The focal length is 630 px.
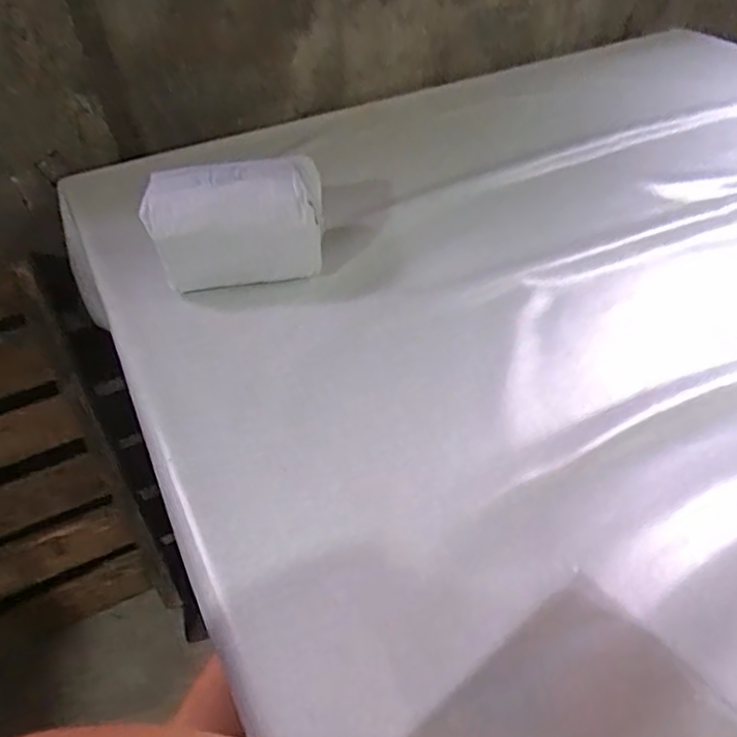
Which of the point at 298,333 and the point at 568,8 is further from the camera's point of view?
the point at 568,8

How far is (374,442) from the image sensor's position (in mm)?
528

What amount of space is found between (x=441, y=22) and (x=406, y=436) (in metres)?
0.842

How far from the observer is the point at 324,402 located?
1.876 ft

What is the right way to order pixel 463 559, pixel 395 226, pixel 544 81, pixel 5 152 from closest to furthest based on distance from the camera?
pixel 463 559, pixel 395 226, pixel 5 152, pixel 544 81

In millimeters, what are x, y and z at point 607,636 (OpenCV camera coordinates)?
(156, 175, 415)

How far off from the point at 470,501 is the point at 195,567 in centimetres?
21.1

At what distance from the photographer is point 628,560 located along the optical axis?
0.454 meters

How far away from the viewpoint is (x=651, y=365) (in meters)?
0.598

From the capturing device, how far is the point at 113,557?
1.216m

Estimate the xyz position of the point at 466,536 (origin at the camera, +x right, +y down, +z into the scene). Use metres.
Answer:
(0.072, 0.125, 0.469)

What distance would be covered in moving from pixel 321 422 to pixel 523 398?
0.178 meters

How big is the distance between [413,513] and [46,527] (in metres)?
0.922

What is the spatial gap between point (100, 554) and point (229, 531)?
2.836 feet

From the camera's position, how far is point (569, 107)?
99.2 centimetres

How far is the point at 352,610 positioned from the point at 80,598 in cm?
98.9

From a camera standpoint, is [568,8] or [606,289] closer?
[606,289]

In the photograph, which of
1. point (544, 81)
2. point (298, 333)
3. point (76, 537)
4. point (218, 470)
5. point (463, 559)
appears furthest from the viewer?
point (76, 537)

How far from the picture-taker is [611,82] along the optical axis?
101.9cm

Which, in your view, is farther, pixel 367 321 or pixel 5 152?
pixel 5 152

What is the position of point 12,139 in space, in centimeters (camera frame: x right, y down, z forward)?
(-50.8, -32.7, 90.5)

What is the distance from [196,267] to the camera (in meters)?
0.673

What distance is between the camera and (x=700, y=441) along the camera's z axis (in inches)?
20.87
